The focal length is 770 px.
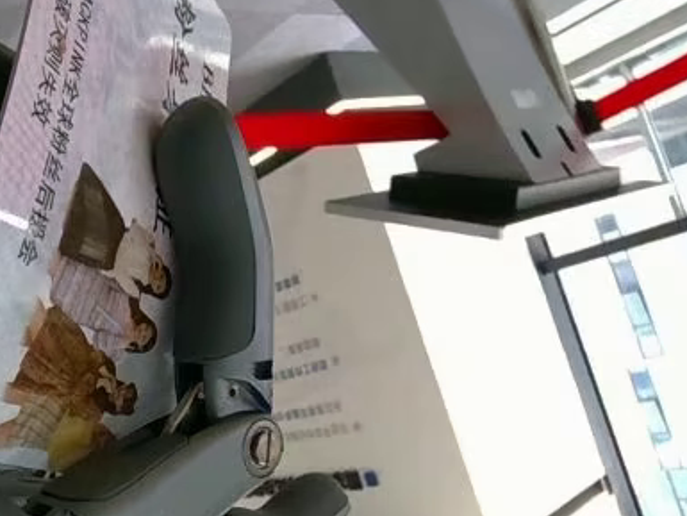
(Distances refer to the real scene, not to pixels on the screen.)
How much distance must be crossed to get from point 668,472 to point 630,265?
990mm

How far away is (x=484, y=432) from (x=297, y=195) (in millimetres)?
1270

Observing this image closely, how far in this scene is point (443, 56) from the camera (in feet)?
3.959

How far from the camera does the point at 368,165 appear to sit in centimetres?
320.1

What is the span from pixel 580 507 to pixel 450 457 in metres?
0.828

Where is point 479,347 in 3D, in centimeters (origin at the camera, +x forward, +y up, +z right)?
(339.1, -38.4, 55.3)

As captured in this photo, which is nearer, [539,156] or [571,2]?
[539,156]

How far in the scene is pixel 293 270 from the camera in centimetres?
350.1

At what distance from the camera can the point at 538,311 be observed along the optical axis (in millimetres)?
3807

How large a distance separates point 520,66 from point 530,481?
8.123 feet

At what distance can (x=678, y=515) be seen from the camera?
3847 millimetres

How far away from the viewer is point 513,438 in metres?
3.373

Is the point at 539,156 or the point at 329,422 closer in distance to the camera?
the point at 539,156

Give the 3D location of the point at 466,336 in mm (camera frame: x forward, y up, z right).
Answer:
(3348, -335, 495)

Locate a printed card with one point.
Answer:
[97, 206]

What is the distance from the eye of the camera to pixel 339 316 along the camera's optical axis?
3.379 meters

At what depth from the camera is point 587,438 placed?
3.776m
